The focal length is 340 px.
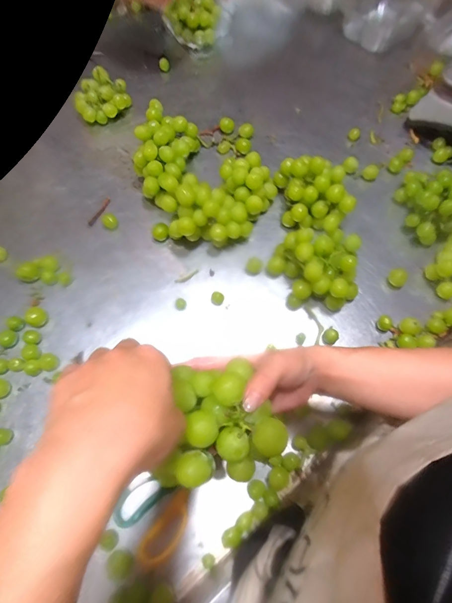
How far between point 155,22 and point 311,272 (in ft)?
2.425

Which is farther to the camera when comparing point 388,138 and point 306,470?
point 388,138

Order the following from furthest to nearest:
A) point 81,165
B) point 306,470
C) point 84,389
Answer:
point 81,165 > point 306,470 > point 84,389

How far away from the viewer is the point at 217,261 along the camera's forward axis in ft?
1.878

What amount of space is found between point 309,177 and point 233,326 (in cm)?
26.4

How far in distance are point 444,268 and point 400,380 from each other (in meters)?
0.279

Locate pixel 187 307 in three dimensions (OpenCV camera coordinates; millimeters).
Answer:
(-59, 9, 519)

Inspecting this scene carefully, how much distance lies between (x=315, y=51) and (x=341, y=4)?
0.116m

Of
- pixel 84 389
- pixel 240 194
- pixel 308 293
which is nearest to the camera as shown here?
pixel 84 389

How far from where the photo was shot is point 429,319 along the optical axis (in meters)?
0.511

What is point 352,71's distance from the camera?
73.4cm

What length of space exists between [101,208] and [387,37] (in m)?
0.746

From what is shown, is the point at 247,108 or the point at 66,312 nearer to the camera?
the point at 66,312

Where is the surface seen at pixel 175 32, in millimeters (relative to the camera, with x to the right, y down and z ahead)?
(-115, -610, 761)

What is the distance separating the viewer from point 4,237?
56.0 centimetres

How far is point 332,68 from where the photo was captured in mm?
729

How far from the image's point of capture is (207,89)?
0.725 meters

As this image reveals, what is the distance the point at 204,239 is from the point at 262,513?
41.5 centimetres

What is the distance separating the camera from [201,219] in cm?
53.1

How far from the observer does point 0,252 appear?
538mm

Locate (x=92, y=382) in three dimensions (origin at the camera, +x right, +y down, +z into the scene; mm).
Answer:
(-77, 47, 195)

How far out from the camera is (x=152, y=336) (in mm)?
497

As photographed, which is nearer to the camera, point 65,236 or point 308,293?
point 308,293
